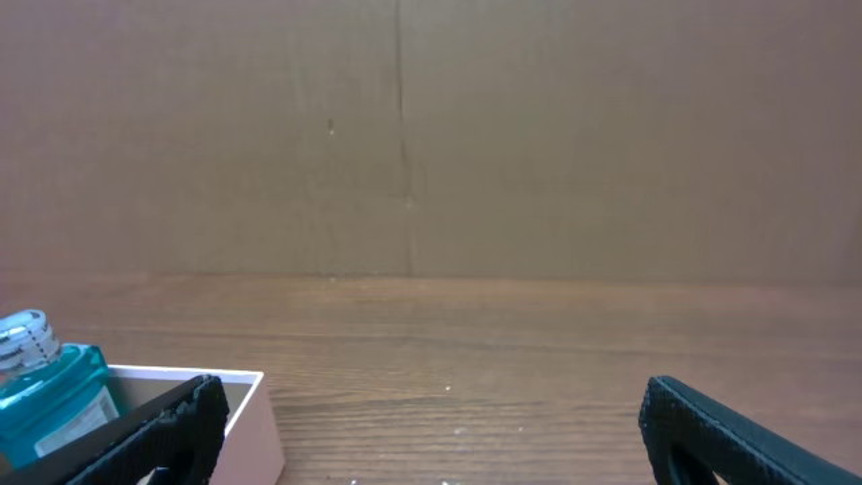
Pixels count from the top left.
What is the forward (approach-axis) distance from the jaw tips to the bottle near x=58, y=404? 14.9 centimetres
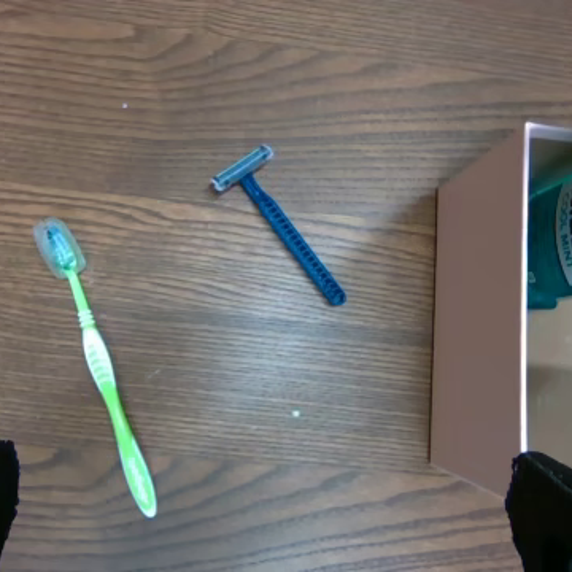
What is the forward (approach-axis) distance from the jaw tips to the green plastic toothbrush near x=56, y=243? 21.3 centimetres
